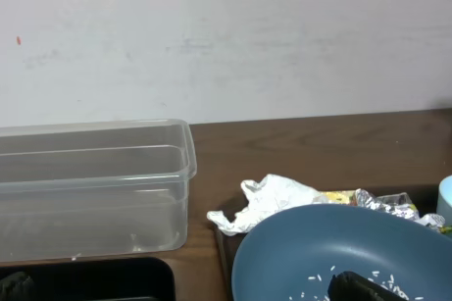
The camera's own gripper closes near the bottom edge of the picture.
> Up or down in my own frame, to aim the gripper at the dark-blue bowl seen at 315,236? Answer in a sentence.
Move the gripper down.
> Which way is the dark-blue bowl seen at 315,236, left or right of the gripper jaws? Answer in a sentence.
I'm going with right.
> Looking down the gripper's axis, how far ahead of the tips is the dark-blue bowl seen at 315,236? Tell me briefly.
Approximately 0.183 m.
